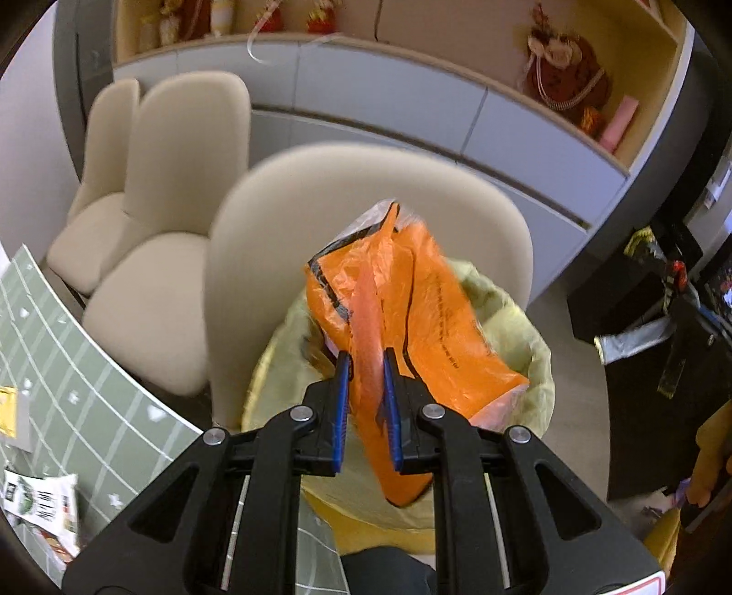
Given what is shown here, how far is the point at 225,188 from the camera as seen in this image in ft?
1.801

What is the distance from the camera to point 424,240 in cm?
15.6

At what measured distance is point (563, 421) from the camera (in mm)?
1042

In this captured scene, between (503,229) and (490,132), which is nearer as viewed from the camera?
(503,229)

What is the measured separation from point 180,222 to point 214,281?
61.9cm

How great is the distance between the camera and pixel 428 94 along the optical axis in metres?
0.472

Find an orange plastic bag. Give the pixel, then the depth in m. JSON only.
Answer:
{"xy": [412, 320], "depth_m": 0.136}

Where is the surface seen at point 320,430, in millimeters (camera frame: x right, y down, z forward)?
(-13, 40, 74)

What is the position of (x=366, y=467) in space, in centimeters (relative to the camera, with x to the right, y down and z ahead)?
(0.2, 11.2, 15.4)

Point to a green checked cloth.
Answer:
[67, 333]

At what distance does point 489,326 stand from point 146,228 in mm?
897

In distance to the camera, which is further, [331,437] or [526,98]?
[526,98]

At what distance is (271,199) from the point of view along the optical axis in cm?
22.6

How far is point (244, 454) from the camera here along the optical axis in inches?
2.54

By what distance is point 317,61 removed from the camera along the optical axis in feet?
1.505

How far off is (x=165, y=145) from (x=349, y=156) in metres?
0.587

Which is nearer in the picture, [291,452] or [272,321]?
[291,452]

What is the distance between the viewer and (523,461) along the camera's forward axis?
5.1 centimetres

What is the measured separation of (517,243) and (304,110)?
574 mm

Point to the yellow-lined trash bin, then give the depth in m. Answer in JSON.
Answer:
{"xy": [517, 320], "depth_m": 0.244}
